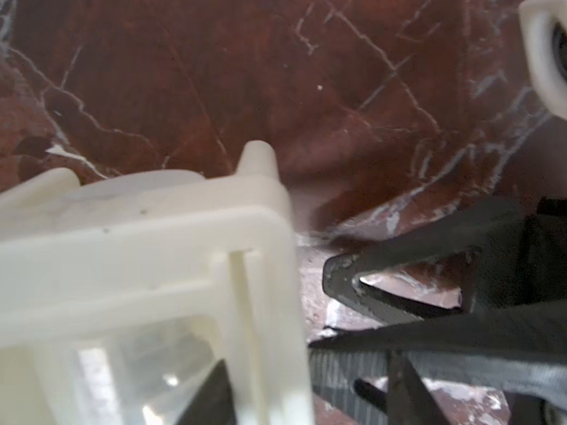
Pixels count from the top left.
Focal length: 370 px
Measured against the claw, the trough located at (46, 259) lies left.
Measured at the fingertips, my distance to the small peg located at (260, 152) is 0.077 m.
